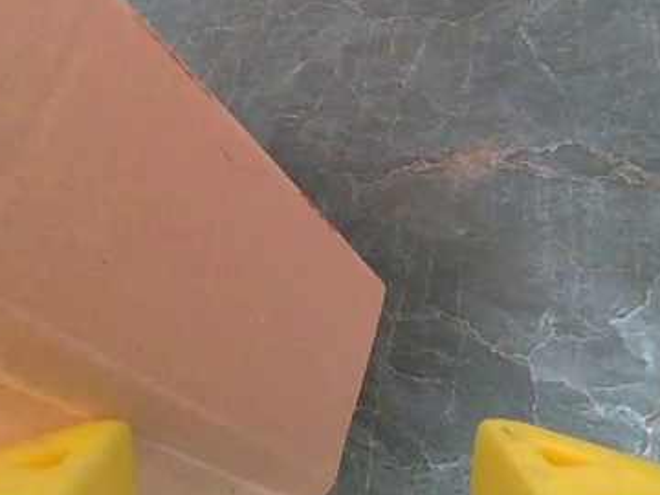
how much to nudge the hand left or right for the paper box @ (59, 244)
(in metres) Roughly is fine. Return JSON. Use signs: + is right.
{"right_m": -0.03}
image from the wrist: is it up or down to get on the paper box
Return JSON.
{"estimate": "up"}
